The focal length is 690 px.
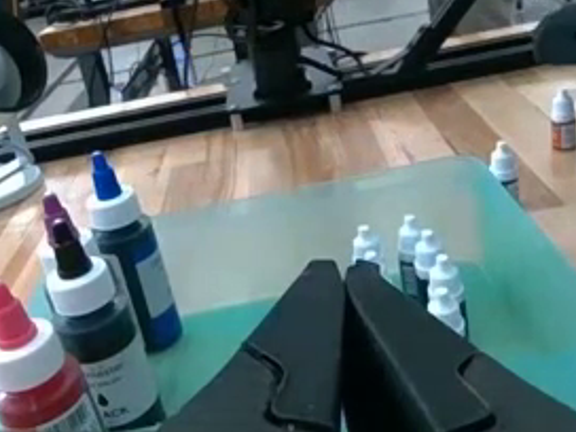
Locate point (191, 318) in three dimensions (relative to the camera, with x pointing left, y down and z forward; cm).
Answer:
(6.0, 6.4, 43.3)

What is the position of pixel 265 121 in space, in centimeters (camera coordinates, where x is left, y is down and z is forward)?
(2.5, -10.6, 76.3)

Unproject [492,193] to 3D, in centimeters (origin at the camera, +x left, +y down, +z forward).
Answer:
(-11.1, -1.2, 37.3)

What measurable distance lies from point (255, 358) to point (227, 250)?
1.198 feet

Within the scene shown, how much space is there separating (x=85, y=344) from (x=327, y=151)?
399 millimetres

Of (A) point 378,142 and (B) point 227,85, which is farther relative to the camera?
(B) point 227,85

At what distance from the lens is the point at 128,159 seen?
0.740 meters

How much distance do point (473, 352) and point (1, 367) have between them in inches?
8.62

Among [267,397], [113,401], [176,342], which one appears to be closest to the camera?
[267,397]

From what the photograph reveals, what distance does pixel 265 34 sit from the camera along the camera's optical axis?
0.711 m

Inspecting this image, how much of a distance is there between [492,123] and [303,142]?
7.20 inches

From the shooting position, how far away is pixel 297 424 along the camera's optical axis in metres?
0.060

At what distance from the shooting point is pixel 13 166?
737 millimetres

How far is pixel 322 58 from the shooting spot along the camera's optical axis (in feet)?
2.654

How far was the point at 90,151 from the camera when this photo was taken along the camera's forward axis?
809 mm

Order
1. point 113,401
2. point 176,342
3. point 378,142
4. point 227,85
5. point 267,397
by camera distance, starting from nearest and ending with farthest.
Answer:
point 267,397, point 113,401, point 176,342, point 378,142, point 227,85

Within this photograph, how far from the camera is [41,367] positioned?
0.253 meters

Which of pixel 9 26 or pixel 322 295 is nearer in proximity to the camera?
pixel 322 295

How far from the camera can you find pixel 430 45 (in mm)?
787

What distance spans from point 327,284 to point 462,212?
0.337m

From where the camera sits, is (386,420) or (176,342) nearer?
(386,420)

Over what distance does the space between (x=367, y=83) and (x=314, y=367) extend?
72.8 centimetres

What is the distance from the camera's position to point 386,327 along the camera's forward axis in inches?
3.19
